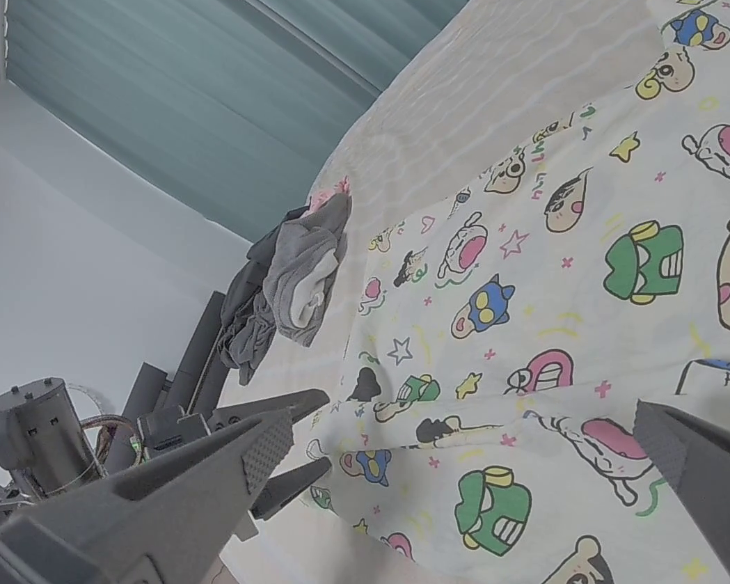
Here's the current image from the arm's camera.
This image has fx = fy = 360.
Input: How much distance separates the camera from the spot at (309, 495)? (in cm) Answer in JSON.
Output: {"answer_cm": 31.9}
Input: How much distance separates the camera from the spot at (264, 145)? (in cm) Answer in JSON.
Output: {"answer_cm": 194.2}
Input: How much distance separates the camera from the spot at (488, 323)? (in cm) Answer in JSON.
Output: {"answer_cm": 24.1}
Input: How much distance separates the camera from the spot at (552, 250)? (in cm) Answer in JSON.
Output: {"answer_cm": 21.2}
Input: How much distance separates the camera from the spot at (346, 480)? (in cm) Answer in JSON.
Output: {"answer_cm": 28.1}
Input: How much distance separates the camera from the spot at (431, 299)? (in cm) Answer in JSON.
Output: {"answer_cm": 30.8}
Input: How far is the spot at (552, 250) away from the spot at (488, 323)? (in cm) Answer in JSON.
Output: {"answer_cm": 6.7}
